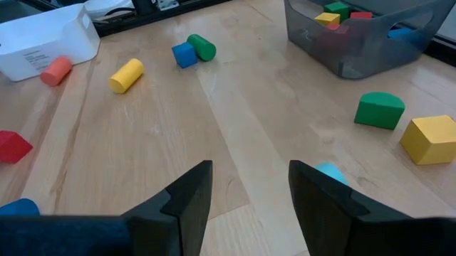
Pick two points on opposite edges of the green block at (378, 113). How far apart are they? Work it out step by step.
Real size ~ 3.6 cm
Edge pixels: (376, 127), (383, 92)
Apparent size = sqrt((383 - 376)**2 + (127 - 92)**2) = 36 px
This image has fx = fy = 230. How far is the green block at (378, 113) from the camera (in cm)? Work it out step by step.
Depth = focal length * real size / apparent size = 230 * 3.6 / 36 = 23.0 cm
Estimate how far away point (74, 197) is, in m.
0.243
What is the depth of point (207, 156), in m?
0.252
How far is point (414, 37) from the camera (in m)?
0.279
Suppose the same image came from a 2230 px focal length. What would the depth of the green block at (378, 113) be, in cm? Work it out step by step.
Depth = focal length * real size / apparent size = 2230 * 3.6 / 36 = 223.0 cm
